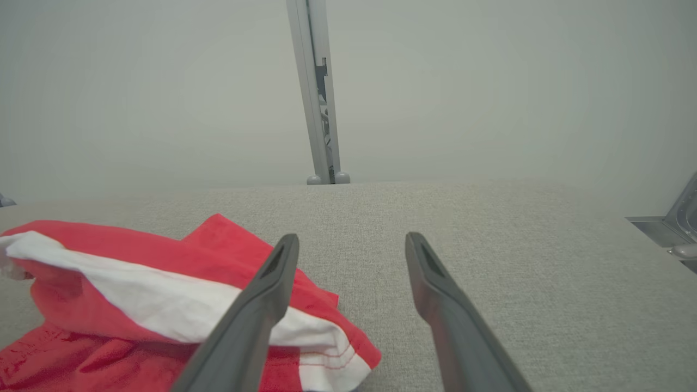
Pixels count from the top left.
### Is the point at <634, 19> less than 100 centimetres away from where the picture was taken? Format: JSON
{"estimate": true}

### What's the range from the camera to the point at <359, 48> in centimeters? Format: JSON
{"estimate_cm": 54.5}

### Between the point at <255, 73> and the point at <240, 213>, how far is it in centimeters? Format: JSON
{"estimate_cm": 39.0}

